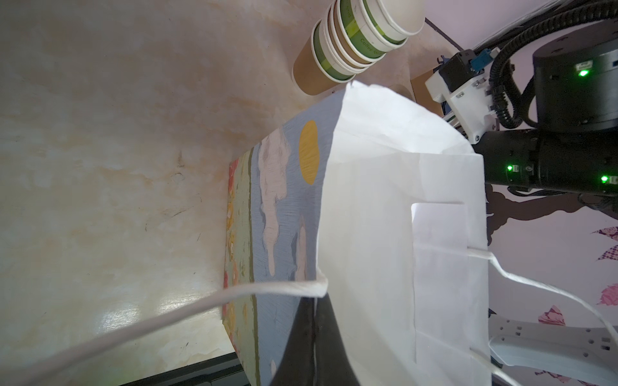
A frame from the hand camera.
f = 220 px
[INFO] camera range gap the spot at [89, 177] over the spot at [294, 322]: 16.4 cm
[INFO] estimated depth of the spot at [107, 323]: 24.2 cm
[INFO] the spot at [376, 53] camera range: 26.2 cm
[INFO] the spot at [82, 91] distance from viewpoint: 23.9 cm
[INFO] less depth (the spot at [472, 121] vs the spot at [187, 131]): the spot at [472, 121]
